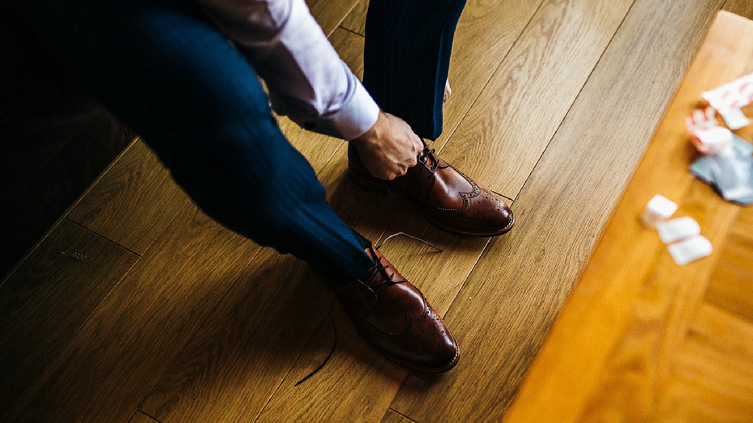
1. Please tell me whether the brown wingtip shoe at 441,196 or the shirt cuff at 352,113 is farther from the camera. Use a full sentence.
Seen from the camera, of the brown wingtip shoe at 441,196 and the shirt cuff at 352,113 the further one is the brown wingtip shoe.
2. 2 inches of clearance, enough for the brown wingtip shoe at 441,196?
No
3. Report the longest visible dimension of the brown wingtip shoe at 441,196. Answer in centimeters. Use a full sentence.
Lengthwise, the brown wingtip shoe at 441,196 comes in at around 29.8 centimeters.
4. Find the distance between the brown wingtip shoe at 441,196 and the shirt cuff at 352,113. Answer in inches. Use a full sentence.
A string stretched from the brown wingtip shoe at 441,196 to the shirt cuff at 352,113 would measure 12.5 inches.
